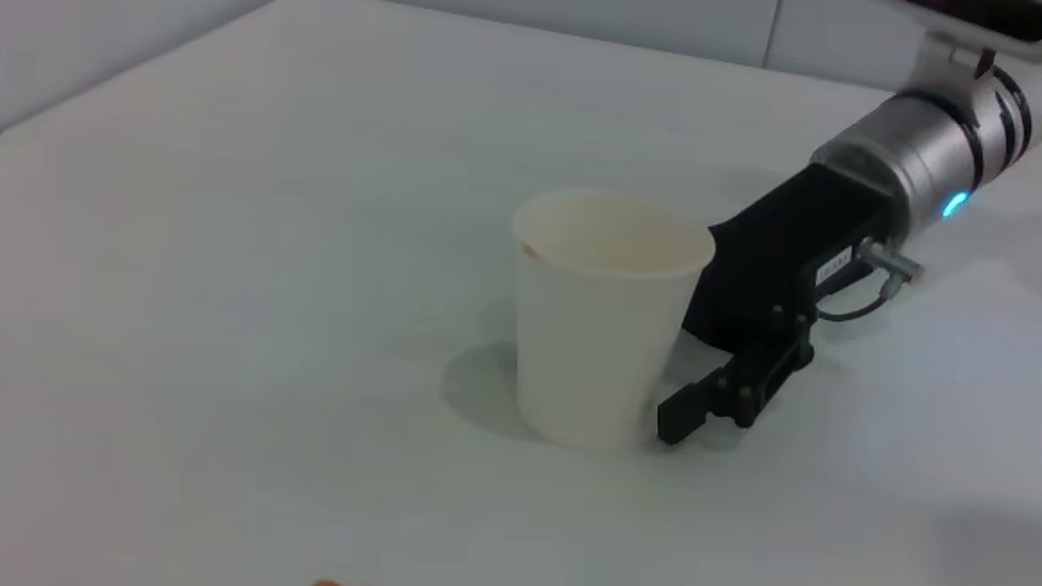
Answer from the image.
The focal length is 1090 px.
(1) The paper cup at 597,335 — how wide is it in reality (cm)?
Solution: roughly 6.1 centimetres
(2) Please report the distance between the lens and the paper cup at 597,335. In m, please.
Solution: About 0.384 metres from the camera.
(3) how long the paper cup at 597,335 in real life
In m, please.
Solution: That's around 0.096 metres.
